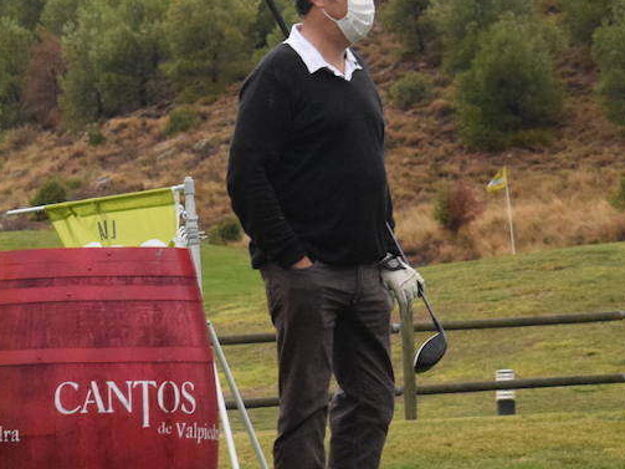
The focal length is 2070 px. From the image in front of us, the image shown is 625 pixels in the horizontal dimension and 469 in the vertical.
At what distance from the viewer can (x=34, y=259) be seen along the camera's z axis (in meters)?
7.15

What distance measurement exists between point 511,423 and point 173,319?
52.9 ft

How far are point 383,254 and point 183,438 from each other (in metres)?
0.99

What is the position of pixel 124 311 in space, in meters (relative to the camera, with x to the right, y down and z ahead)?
(-0.65, 0.27, 7.12)

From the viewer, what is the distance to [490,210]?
218 feet

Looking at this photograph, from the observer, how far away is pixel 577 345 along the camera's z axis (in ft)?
120

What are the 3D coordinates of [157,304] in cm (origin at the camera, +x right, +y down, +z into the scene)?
(-54, 24, 718)

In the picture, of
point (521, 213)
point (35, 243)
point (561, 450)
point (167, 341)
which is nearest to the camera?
point (167, 341)

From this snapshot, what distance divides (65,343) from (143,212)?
4.44 metres

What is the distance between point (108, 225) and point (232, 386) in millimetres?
2465

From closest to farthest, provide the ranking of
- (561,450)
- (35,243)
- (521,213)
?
(561,450), (35,243), (521,213)

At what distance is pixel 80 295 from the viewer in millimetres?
7109

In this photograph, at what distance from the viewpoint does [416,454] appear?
21.2 meters

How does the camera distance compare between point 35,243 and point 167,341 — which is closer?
point 167,341

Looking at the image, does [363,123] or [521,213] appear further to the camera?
[521,213]

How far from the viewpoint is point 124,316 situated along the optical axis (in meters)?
7.12

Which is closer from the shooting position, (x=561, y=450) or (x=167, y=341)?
(x=167, y=341)

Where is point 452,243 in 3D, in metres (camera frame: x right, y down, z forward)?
(4.14, 0.26, 61.74)

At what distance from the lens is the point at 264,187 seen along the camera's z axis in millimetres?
7196

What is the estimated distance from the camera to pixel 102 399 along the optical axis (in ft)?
23.1

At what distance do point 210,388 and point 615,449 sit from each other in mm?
14560

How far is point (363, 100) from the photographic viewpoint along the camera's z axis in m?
7.47

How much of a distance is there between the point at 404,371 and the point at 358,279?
63.0 ft
